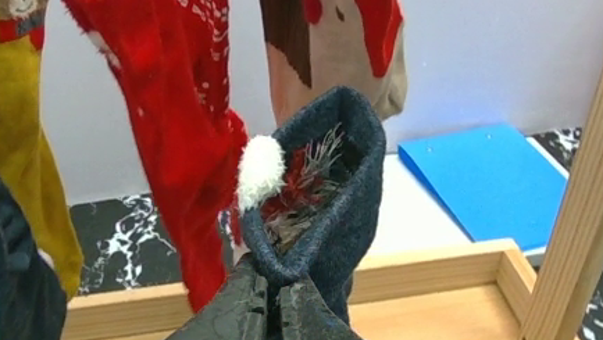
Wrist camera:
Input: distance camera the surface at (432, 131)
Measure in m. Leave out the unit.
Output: 0.815
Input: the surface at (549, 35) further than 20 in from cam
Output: Yes.
